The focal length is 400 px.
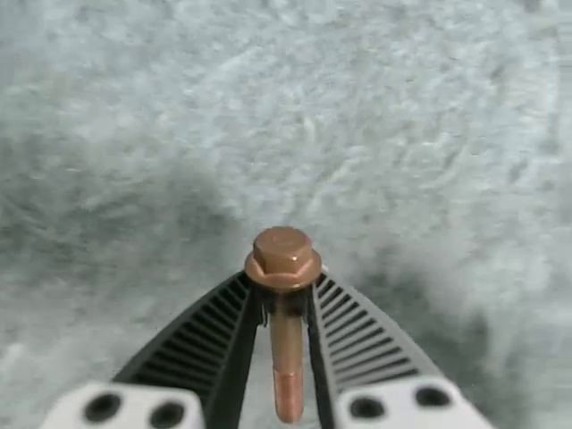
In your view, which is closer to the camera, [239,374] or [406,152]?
[239,374]

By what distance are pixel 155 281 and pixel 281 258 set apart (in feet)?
0.28

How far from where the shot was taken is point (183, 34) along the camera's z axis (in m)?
0.17

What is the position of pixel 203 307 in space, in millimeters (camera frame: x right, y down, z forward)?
(-22, 25, 108)

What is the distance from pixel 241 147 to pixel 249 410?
0.11 m

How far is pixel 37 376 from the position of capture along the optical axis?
16.4 centimetres

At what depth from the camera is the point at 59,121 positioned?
168mm

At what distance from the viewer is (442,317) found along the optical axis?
0.17 metres

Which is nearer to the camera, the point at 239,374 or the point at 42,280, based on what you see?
the point at 239,374

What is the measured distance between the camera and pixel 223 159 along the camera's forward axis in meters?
0.17

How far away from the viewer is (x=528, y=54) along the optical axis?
0.589ft

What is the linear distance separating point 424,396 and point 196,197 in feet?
0.40

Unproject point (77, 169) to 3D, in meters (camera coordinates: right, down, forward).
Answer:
(-0.087, -0.018, 0.168)

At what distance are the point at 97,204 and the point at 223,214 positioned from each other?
0.05 meters

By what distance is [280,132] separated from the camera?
173mm

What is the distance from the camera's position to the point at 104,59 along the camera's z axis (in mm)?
170

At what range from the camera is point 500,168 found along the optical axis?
178 millimetres

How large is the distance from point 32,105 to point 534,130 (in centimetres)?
21.6

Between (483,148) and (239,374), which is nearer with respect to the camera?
(239,374)

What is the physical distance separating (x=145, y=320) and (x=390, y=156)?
125 millimetres

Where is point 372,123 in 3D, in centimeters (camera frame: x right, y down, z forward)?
(3.7, -3.9, 17.5)
